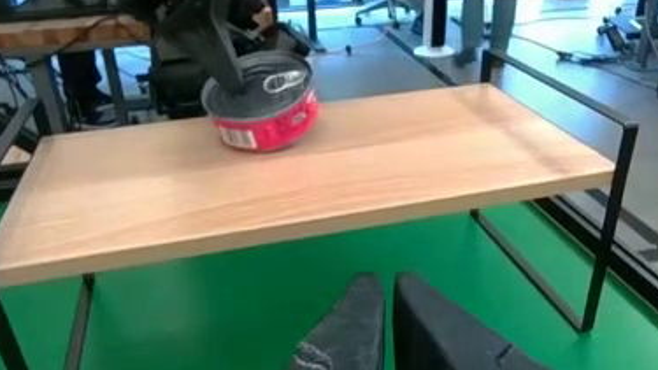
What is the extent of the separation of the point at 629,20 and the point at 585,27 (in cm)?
36.4

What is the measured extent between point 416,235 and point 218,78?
0.258 metres

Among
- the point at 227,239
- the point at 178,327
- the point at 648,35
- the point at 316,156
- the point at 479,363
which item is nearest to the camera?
the point at 479,363

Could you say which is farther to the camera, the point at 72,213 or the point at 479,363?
the point at 72,213

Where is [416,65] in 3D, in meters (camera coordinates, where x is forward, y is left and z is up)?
(3.478, -0.539, 0.731)

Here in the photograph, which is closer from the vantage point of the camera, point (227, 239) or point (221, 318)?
point (227, 239)

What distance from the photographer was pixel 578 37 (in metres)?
3.656

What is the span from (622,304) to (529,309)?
0.077 m

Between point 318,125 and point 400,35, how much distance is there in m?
3.594

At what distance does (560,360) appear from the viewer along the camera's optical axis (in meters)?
0.416

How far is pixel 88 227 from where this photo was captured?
13.42 inches

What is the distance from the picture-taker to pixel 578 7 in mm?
4117

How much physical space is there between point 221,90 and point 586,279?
1.163ft

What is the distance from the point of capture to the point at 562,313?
0.458 meters

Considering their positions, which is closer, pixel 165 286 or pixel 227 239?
pixel 227 239

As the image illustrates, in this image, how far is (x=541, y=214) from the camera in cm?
59.2

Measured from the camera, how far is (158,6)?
0.423 meters

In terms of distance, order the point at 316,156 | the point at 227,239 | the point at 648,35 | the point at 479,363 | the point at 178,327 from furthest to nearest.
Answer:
the point at 648,35 > the point at 178,327 > the point at 316,156 > the point at 227,239 > the point at 479,363

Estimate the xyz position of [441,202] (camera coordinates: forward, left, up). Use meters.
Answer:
(0.352, -0.070, -0.011)

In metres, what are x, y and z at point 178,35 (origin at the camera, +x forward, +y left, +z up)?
(0.428, 0.113, 0.112)

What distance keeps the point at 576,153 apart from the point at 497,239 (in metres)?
0.179

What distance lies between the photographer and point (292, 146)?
16.86 inches

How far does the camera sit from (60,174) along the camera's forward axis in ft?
1.325
